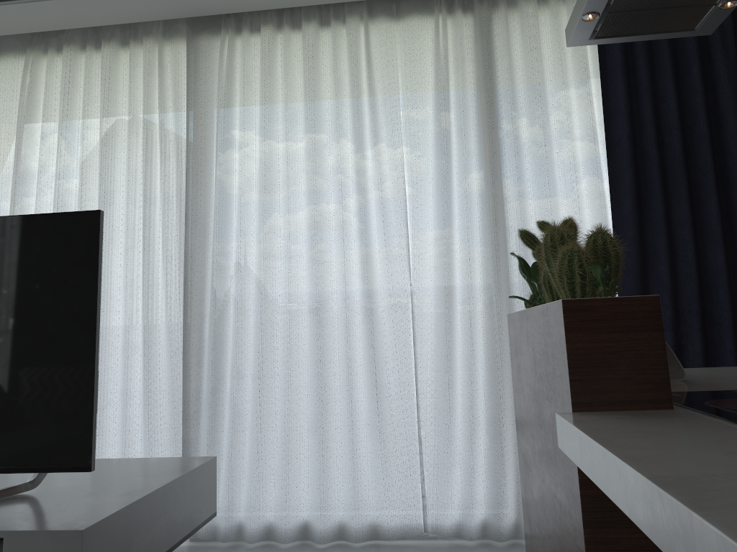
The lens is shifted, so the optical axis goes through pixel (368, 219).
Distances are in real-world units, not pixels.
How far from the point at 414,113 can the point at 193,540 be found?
7.45 feet

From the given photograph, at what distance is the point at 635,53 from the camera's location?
299 centimetres

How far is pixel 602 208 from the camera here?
114 inches

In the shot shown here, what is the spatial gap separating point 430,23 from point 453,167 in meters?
0.76

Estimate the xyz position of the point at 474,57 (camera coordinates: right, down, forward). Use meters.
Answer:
(0.53, -0.81, 3.18)

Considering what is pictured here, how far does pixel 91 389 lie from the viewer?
171 centimetres

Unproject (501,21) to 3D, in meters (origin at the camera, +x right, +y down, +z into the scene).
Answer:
(0.66, -0.98, 3.16)

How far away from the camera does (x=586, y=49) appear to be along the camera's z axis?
9.97 feet

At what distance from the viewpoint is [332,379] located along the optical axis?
2.96 metres

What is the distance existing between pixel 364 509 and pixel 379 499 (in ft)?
0.27

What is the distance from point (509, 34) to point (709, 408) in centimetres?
241

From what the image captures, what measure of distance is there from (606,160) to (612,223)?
301mm

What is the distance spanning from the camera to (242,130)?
10.5ft

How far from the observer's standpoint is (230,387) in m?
3.00

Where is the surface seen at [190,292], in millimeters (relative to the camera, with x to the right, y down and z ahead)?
(-865, 354, 3089)

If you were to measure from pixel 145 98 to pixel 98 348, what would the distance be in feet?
6.16

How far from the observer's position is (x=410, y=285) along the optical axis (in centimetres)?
297

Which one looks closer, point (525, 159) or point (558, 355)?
point (558, 355)

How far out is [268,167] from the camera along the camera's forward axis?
3.13 m

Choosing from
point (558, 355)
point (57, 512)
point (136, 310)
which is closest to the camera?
point (558, 355)

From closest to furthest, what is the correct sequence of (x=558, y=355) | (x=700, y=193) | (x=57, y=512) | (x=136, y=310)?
(x=558, y=355), (x=57, y=512), (x=700, y=193), (x=136, y=310)

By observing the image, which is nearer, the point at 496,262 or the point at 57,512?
the point at 57,512
